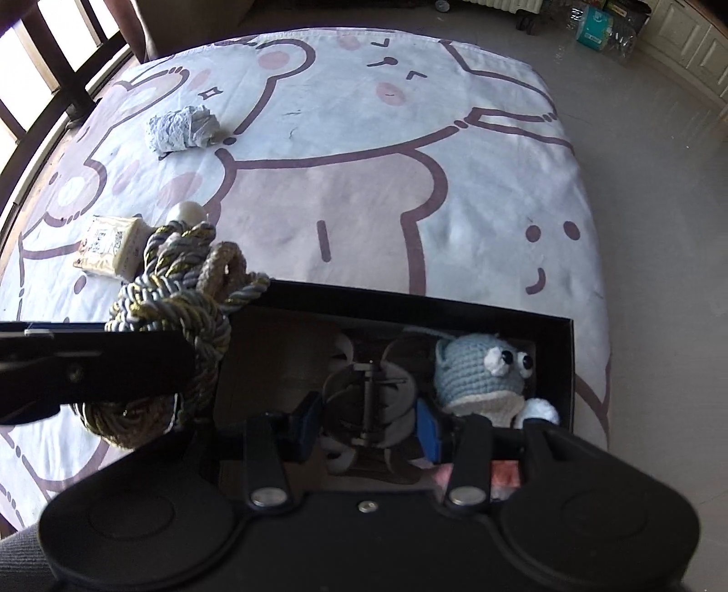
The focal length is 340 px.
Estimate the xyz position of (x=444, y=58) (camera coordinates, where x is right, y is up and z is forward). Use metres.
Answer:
(0.094, 0.325, 0.331)

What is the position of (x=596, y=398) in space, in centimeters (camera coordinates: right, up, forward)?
(17.5, -6.5, 21.5)

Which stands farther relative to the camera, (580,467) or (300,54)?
(300,54)

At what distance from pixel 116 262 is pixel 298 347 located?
0.17 metres

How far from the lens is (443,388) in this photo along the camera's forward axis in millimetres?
167

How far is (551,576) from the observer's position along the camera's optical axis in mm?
33

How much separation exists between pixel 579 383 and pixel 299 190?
268 mm

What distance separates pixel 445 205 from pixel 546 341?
136 mm

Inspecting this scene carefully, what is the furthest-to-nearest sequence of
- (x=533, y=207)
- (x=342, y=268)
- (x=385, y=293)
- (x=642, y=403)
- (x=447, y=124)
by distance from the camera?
(x=642, y=403) → (x=447, y=124) → (x=533, y=207) → (x=342, y=268) → (x=385, y=293)

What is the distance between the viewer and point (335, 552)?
43 mm

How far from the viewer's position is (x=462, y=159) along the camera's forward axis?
273 millimetres

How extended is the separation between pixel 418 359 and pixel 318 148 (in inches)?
8.27

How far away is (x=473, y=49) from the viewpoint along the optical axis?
333 mm

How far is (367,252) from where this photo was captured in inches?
9.50

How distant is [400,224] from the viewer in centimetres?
24.9

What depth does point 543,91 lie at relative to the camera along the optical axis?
1.057ft

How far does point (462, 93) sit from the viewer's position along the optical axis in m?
0.31

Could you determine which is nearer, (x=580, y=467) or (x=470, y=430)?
(x=580, y=467)

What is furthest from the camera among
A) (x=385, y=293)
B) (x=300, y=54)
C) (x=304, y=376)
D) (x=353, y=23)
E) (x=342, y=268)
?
(x=353, y=23)

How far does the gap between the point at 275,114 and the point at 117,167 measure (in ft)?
0.66

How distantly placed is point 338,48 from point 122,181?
0.31m

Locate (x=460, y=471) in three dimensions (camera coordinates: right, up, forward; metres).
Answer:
(0.019, -0.033, 0.064)

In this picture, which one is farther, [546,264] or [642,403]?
[642,403]
